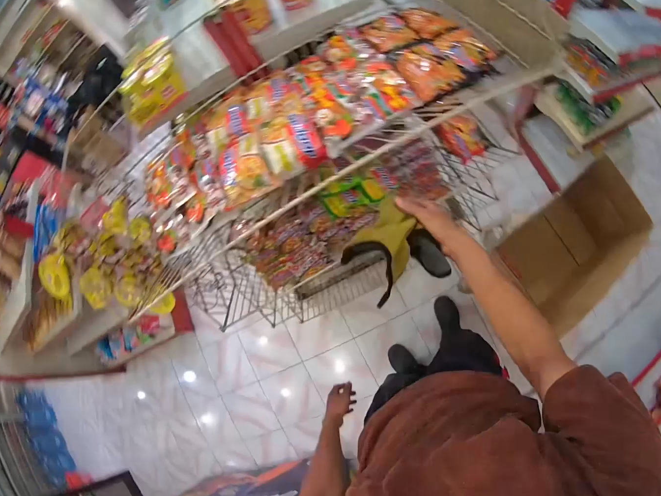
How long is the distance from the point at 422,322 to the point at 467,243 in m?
0.985

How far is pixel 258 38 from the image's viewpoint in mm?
516

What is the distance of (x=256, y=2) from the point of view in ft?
1.497

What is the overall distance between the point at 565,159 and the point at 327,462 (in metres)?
1.794

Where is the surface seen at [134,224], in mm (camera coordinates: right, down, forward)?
(-503, -57, 654)

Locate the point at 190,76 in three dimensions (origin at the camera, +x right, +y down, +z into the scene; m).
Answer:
(-0.324, -0.377, 0.545)

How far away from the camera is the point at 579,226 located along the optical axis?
2.289 ft

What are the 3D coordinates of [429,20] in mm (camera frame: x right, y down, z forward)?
(194, -489, 486)

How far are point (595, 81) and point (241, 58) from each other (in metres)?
1.241

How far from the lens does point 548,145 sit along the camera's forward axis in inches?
53.78

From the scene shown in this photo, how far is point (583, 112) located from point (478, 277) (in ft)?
3.723

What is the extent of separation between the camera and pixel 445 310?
4.298ft

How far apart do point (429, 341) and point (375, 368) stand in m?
0.295

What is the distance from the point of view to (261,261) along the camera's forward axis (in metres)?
1.089

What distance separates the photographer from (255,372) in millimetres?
1497

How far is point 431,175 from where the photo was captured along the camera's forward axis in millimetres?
998

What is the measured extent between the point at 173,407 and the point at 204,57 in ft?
6.660

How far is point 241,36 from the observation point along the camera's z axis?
0.498 metres
